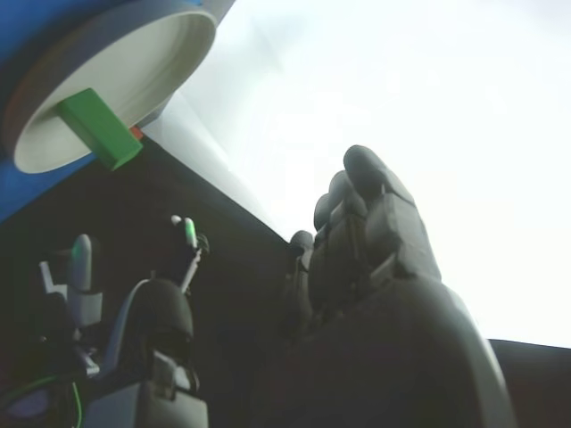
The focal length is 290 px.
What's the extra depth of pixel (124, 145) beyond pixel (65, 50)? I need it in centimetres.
9.3 cm.
